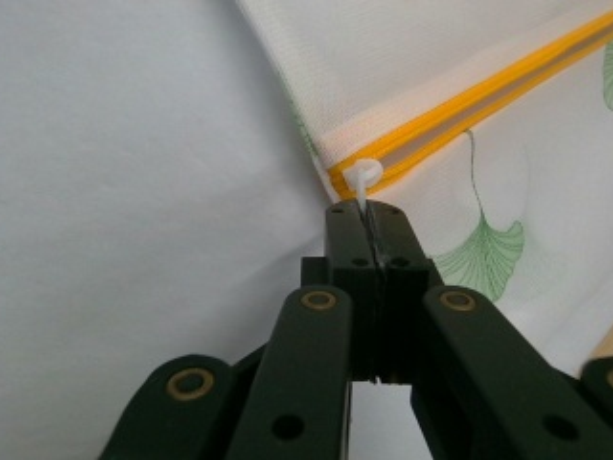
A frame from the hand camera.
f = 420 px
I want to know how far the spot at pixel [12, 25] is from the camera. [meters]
Roughly 0.109m.
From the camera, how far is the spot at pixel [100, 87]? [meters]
Roughly 0.116m.
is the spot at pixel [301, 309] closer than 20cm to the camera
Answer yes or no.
Yes.
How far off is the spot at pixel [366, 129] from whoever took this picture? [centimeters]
Roughly 13.7cm.
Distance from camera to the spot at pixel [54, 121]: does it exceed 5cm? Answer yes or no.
Yes.
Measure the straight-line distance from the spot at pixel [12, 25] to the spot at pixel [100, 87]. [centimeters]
Roughly 2.4cm.
